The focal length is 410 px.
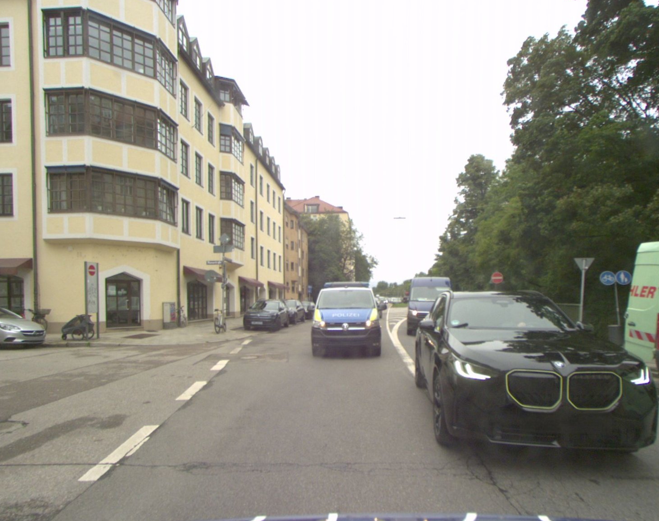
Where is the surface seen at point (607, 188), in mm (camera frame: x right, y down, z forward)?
(11030, -2765, 16512)

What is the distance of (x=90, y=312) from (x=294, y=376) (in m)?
10.5

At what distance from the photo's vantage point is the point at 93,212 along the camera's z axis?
17.5 m

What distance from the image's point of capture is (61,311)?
17463 mm

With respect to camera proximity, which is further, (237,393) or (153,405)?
(237,393)

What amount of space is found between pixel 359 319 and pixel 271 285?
32.5 meters

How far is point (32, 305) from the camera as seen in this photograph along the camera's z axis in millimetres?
17614

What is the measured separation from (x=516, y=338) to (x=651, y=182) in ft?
58.5

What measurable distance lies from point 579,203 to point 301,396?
15.3 m

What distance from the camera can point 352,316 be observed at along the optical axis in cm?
1089

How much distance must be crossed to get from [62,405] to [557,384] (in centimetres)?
726

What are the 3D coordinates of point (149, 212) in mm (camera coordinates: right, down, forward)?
(-8130, -2079, 19144)

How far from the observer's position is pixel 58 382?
8.34 metres

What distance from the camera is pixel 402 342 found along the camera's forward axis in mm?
15222

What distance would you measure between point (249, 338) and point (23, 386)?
10.2 metres

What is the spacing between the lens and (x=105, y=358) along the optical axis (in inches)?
466

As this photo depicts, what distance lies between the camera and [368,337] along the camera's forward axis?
412 inches

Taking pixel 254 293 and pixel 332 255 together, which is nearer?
pixel 254 293

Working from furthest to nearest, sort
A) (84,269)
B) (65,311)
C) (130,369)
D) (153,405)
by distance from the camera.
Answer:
(65,311)
(84,269)
(130,369)
(153,405)

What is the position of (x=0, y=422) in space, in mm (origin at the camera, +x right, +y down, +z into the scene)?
(-4728, 2336, 5736)

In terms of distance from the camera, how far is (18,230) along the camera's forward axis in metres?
17.9

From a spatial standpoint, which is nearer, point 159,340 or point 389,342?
point 389,342

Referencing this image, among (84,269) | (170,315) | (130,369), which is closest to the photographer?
(130,369)
